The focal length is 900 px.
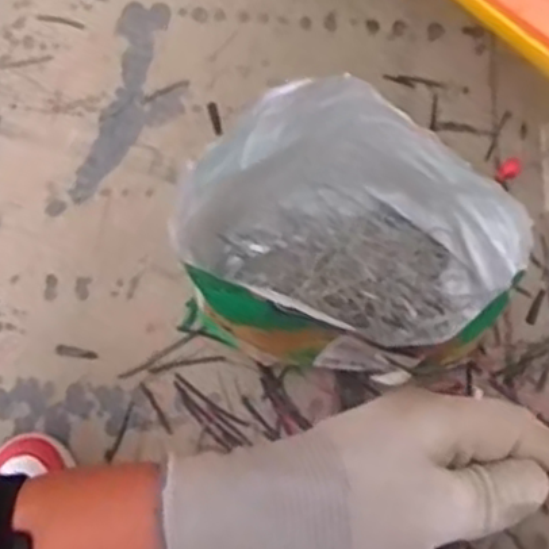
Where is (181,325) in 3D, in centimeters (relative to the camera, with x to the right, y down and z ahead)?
(-8.9, 4.9, 89.6)

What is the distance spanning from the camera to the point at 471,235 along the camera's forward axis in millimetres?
745

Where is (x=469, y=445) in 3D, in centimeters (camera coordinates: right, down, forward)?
(7.7, 6.7, 35.3)

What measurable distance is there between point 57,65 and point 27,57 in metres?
0.033

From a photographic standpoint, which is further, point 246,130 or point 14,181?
point 14,181

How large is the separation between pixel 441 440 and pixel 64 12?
80.1 centimetres

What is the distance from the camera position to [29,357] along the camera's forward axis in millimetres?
908

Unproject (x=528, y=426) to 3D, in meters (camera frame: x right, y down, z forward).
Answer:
(0.101, 0.060, 0.354)

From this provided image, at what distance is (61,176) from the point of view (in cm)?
94.7

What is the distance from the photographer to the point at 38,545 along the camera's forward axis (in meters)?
0.322

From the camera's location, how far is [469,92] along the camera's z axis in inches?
37.25

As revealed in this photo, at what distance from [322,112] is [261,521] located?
1.462 feet

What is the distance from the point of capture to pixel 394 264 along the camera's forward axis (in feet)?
2.617

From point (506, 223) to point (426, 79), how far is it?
31.3 cm

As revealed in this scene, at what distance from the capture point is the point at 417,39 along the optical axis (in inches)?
38.05

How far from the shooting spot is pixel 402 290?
2.606 feet

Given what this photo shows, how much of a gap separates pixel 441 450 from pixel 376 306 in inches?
17.84

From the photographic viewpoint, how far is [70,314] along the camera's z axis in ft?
3.003

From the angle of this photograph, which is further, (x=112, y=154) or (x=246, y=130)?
(x=112, y=154)

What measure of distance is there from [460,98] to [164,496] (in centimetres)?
71.9
